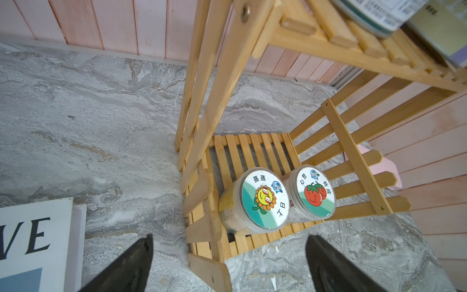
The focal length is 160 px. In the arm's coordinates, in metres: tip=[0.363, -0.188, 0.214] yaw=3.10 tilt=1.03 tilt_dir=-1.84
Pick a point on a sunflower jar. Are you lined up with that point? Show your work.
Sunflower jar: at (264, 198)
Spot straight below the gripper: (210, 244)
Offset right in the picture ≈ 0.086 m
Offset up in the picture ≈ 0.053 m
Picture right, in the arm's axes = (cos(yaw), sin(yaw)) = (cos(3.10), sin(3.10)) = (-0.999, 0.042)
Picture up, in the arm's axes = (-sin(yaw), cos(yaw)) = (-0.042, -0.999)
Move = offset right × picture right + offset up × picture up = 0.086 × (-0.999, 0.042) + 0.053 × (-0.042, -0.999) = (-0.088, -0.049) m
Goal = tip + move = (0.363, -0.188) + (-0.088, -0.049) = (0.275, -0.237) m
Distance to move = √((-0.088)² + (-0.049)²) = 0.101 m
Lined up (within 0.02 m)? 0.101 ≥ 0.02, so no
